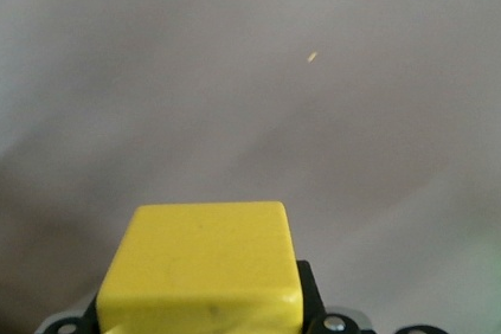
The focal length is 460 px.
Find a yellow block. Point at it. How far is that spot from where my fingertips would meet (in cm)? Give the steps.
Where the fingertips would meet: pixel (212, 281), depth ≈ 16.4 cm
Yellow block: pixel (200, 295), depth ≈ 10.7 cm
Ahead = object depth - fingertip depth = 10.7 - 16.4 = -5.7 cm
Right of the fingertips ≈ 0.1 cm
Down from the fingertips ≈ -1.7 cm
Distance = √(ahead² + right² + down²) = √((-5.7)² + 0.1² + (-1.7)²) = 5.9 cm
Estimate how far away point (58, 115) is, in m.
0.404
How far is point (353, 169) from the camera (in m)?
0.470
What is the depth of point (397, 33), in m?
0.410
